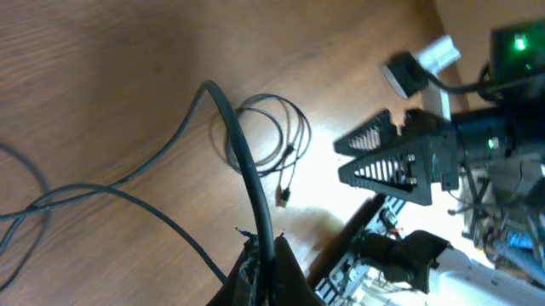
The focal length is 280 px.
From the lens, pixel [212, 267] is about 16 in away.
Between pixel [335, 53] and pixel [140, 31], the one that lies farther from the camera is pixel [335, 53].
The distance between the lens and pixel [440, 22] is 28 in.
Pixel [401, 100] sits 25 in from the camera.
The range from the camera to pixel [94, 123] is 13 in.
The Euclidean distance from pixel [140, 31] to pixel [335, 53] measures 13 in.
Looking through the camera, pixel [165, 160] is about 15 in away.
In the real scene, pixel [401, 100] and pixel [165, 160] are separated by 20 in, point to point.
